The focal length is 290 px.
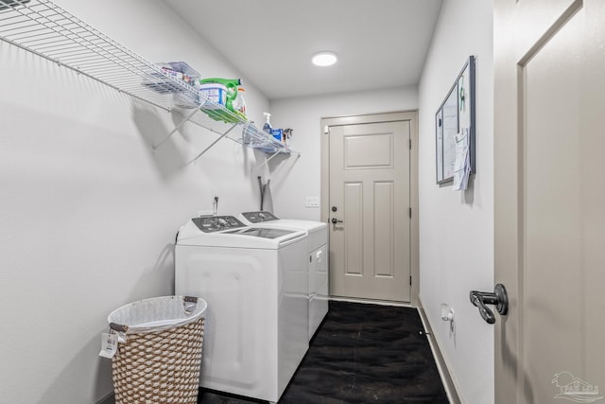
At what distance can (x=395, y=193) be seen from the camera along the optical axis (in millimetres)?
3168

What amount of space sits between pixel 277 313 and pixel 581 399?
132cm

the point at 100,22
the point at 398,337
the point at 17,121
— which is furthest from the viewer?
the point at 398,337

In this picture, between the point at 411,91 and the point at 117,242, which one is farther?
the point at 411,91

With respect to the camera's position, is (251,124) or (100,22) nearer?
(100,22)

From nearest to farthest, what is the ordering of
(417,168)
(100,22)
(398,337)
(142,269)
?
(100,22)
(142,269)
(398,337)
(417,168)

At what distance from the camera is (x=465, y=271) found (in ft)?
4.52

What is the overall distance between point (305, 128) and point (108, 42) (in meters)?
2.52

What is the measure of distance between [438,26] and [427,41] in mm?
274

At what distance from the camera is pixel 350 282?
329 cm

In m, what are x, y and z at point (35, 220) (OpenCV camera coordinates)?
(-1.04, 0.07, 1.13)

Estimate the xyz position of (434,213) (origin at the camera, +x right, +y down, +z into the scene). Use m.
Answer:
(1.01, 0.09, 2.21)

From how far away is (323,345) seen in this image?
226 centimetres

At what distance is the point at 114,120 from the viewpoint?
4.80ft

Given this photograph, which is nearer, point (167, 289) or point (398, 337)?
point (167, 289)

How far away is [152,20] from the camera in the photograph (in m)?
1.70

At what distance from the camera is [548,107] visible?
510mm

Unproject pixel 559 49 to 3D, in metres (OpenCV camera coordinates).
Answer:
(0.43, -0.25, 0.48)

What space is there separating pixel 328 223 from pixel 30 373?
2.65 metres

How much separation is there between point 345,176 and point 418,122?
95 centimetres

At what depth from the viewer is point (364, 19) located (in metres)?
1.99

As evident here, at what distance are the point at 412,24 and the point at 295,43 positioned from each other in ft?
2.84

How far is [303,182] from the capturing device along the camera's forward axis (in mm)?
3422
